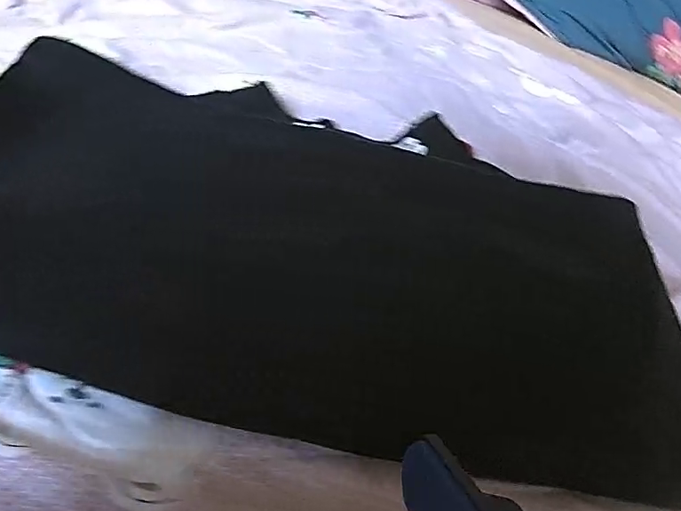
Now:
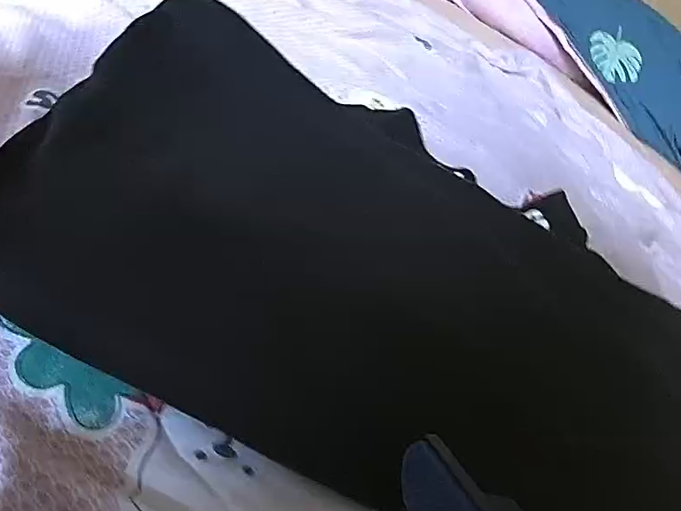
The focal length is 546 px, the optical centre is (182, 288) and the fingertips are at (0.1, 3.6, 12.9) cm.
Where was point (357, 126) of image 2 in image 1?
[210, 111]
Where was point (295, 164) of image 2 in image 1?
[142, 159]
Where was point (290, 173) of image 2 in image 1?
[137, 167]
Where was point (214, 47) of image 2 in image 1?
[66, 81]
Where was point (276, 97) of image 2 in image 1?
[127, 106]
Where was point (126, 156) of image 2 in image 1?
out of view
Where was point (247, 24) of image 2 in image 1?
[93, 53]
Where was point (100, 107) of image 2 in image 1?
out of view
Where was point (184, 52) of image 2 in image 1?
[41, 92]
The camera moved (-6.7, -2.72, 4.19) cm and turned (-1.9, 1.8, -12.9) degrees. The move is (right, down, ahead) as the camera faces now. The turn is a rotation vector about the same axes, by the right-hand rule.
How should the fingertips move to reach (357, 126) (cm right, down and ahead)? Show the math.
Same point in image 1: (210, 111)
Lens distortion: too large to triangulate
Estimated depth ≈ 28.8 cm
Right of the camera ≈ 9.9 cm
Down from the camera ≈ -9.2 cm
From the fingertips = (right, down, depth) - fingertips = (9.9, -9.2, 28.8) - (0.1, 3.6, 12.9) = (9.8, -12.8, 15.9) cm
If I closed now, would that point be between the fingertips? no
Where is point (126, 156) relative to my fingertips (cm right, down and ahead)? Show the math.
Same point in image 1: out of view, so can't triangulate
Estimated depth ≈ 21.4 cm
Right of the camera ≈ -2.3 cm
Down from the camera ≈ -5.3 cm
From the fingertips = (right, down, depth) - fingertips = (-2.3, -5.3, 21.4) - (0.1, 3.6, 12.9) = (-2.4, -8.9, 8.5) cm
If I closed now, would that point be between the fingertips? no
